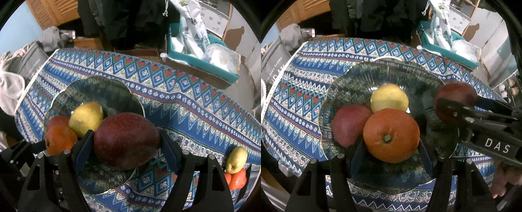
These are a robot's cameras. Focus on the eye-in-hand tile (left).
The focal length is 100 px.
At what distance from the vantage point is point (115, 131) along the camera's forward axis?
89mm

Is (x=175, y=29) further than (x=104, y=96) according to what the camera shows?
Yes

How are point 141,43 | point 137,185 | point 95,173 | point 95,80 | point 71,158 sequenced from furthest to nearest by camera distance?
point 141,43, point 95,80, point 95,173, point 137,185, point 71,158

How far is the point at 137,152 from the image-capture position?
0.295ft

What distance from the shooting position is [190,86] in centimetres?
18.2

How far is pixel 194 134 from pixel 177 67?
276 millimetres

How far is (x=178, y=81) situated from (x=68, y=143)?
236 millimetres

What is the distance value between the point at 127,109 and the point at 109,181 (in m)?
0.155

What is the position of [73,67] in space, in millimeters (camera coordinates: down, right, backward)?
(-131, -183, -298)

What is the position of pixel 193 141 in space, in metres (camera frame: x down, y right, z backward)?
(0.070, 0.131, -0.155)

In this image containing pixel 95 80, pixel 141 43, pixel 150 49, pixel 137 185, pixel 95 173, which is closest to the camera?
pixel 137 185

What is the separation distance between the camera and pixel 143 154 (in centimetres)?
9.4

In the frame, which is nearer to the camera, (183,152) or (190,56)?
(183,152)

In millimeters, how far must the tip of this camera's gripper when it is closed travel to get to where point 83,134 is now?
88

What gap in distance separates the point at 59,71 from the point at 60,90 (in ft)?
0.317

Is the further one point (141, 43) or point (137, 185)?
point (141, 43)

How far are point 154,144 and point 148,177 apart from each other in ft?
0.307

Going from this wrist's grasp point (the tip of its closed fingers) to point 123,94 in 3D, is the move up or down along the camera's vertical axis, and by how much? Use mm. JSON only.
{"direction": "up", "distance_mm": 57}

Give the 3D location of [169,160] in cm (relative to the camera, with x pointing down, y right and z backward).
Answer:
(5.0, 4.0, -7.6)

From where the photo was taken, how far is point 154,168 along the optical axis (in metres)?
0.142

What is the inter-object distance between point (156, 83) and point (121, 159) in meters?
0.184

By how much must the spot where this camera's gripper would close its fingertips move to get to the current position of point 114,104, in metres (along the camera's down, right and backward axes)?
(-0.039, -0.025, -0.077)

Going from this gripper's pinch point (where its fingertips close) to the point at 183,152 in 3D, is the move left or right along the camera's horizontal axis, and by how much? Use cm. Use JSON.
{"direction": "right", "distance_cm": 4.8}

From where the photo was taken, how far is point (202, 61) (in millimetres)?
252

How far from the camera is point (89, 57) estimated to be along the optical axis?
11.35 inches

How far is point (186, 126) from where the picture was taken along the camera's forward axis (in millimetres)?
163

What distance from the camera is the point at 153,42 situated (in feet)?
1.728
